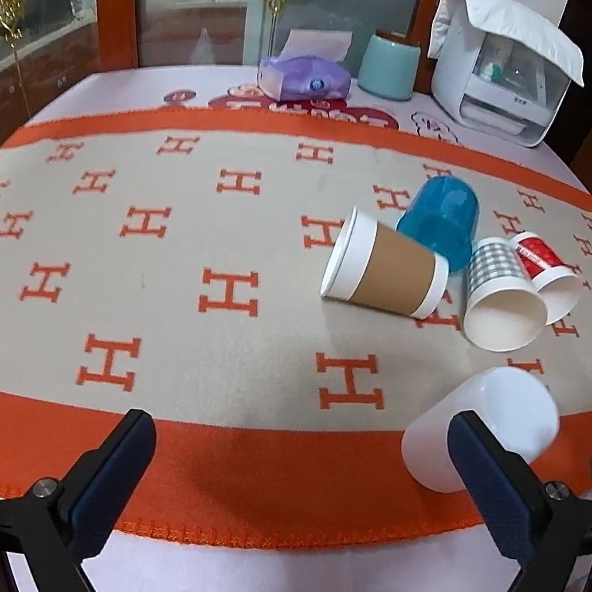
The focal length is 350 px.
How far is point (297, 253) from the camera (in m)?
0.30
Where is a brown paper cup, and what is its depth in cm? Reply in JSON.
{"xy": [377, 269], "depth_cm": 23.4}
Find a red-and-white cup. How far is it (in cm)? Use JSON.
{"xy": [564, 300], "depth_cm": 27.9}
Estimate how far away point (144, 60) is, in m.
0.58
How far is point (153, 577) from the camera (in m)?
0.15
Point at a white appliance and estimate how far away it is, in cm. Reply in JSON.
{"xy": [504, 72], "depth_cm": 45.6}
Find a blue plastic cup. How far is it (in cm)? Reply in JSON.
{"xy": [440, 219], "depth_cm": 27.2}
